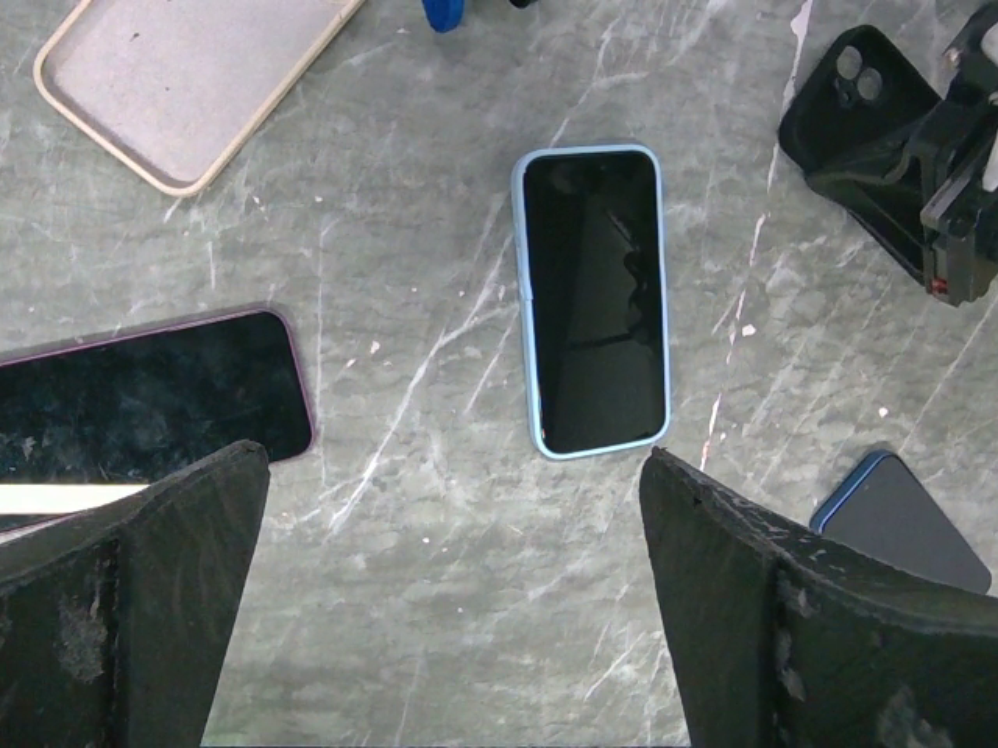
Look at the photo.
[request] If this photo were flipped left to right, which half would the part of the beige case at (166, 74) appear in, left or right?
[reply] right
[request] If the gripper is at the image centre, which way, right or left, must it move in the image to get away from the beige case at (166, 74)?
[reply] right
